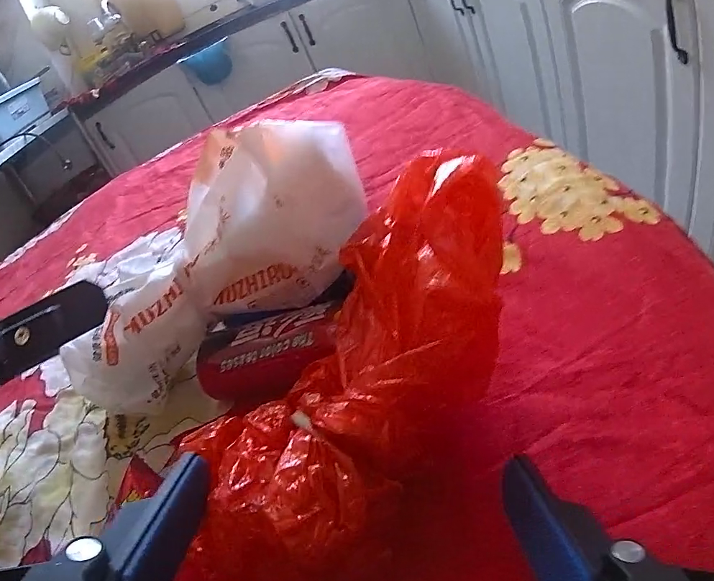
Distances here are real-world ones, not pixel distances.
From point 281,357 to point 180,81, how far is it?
5.067 ft

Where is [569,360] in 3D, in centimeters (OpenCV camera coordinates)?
(7.4, 2.3, 13.9)

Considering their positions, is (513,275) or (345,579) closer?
(345,579)

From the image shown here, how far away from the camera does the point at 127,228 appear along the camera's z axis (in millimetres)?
396

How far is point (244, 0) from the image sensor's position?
1.65m

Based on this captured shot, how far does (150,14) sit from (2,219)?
3.609 feet

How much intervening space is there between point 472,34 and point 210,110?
921mm

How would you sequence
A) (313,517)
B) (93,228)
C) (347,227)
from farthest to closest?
(93,228), (347,227), (313,517)

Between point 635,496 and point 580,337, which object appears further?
point 580,337

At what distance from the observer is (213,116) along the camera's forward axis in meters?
1.46

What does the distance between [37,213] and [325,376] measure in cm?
173.5

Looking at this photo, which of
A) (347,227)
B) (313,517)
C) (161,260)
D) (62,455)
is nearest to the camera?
(313,517)

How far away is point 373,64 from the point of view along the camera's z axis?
1.48 meters

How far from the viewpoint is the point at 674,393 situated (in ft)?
0.37

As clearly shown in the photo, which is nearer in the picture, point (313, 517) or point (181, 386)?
point (313, 517)

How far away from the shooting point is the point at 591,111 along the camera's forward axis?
2.453 feet

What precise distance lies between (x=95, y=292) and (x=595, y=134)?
918 millimetres

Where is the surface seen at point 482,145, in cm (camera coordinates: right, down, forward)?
(7.6, -9.1, 25.4)

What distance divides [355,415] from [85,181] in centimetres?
160.9

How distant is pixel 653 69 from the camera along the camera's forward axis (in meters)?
0.51

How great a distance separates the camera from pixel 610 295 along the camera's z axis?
149mm

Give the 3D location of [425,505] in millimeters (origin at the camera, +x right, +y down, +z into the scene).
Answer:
(21, 64, 121)

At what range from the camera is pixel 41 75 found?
3.958 feet
